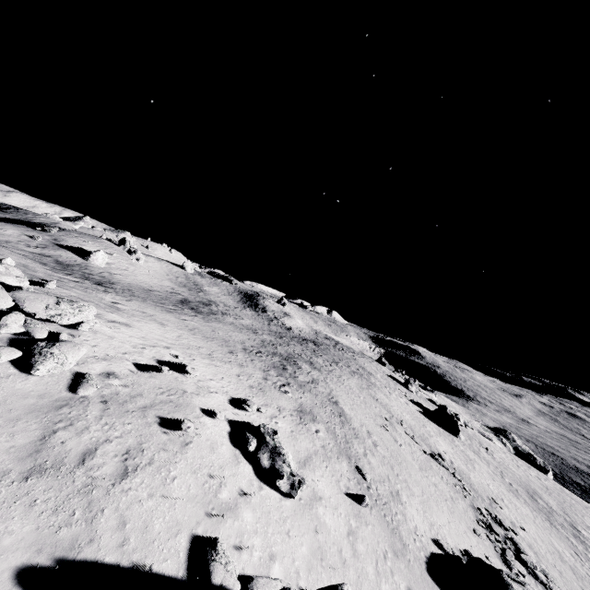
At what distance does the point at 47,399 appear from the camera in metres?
8.95

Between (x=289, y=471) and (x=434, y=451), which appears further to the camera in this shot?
(x=434, y=451)

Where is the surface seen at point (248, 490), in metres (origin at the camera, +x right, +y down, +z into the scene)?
(-1.63, 6.87, 10.34)

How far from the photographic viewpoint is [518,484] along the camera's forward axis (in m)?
36.7

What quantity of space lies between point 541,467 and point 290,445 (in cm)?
6792

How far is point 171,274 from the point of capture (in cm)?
7419

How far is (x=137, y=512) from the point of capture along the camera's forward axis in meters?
7.60

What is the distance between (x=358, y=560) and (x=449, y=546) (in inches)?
337

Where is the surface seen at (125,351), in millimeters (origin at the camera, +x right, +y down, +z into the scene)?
(-7791, 2611, 13586)

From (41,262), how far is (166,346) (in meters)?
22.3

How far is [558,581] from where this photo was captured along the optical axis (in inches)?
819

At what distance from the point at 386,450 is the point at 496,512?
487 inches

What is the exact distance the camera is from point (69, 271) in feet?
104

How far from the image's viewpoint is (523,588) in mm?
13633

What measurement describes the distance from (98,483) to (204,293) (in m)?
64.1

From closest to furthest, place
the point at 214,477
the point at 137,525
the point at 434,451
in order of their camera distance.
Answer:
the point at 137,525 → the point at 214,477 → the point at 434,451

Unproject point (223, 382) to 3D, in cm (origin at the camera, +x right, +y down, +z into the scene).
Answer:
(-423, 516, 1748)

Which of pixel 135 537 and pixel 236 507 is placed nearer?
pixel 135 537

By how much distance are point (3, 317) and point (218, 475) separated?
9.07 m

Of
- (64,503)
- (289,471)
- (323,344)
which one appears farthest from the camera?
(323,344)

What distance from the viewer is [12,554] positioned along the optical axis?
5766 millimetres

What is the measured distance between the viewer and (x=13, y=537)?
5.97 m

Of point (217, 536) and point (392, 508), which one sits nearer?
point (217, 536)
